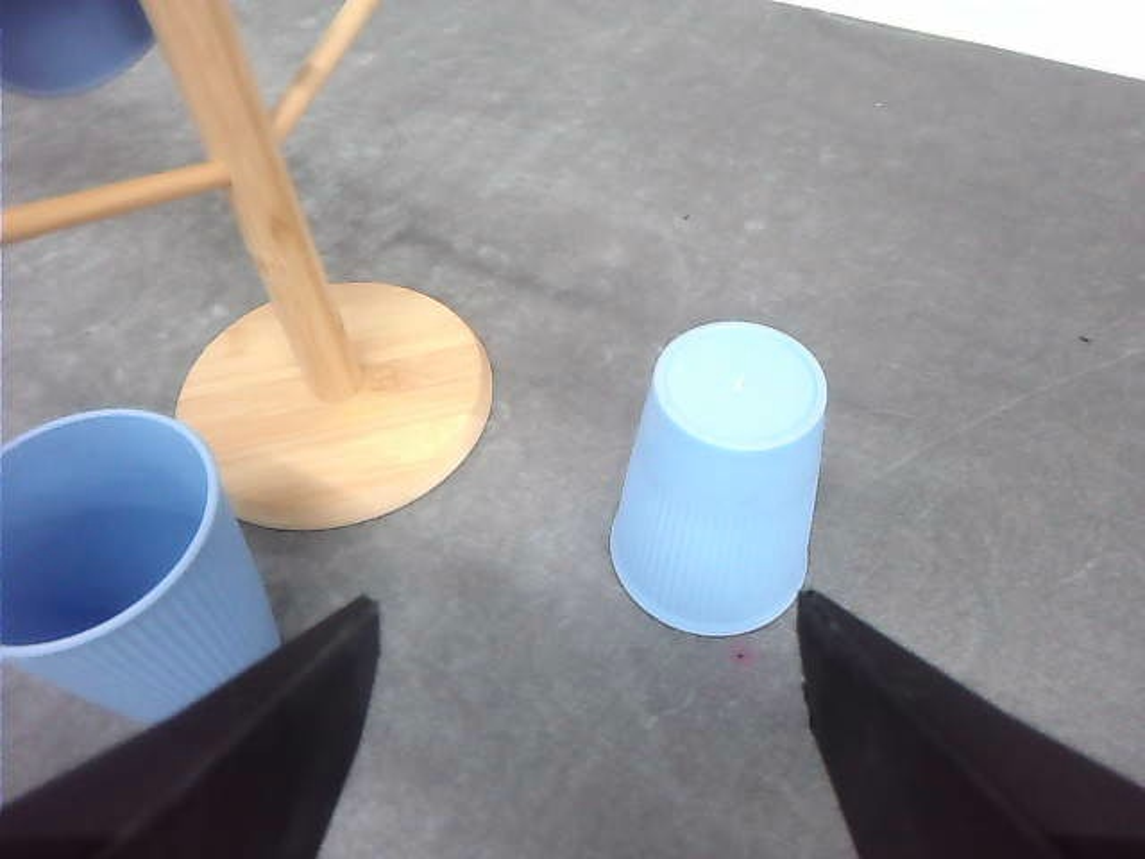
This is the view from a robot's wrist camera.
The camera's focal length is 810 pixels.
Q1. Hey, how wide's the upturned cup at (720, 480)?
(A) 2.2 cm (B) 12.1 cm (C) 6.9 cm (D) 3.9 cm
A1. C

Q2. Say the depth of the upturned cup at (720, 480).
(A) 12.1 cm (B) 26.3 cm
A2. B

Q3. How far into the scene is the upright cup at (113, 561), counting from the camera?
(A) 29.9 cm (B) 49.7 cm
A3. A

